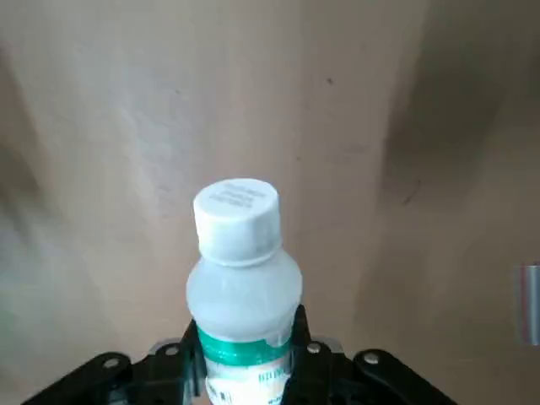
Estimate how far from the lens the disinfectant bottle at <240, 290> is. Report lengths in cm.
11.4 cm
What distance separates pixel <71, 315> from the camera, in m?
0.382 m
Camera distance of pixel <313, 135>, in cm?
21.8 cm
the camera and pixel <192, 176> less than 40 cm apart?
yes
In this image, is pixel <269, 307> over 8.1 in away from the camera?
no
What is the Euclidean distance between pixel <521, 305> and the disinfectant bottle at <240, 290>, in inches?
10.2 in
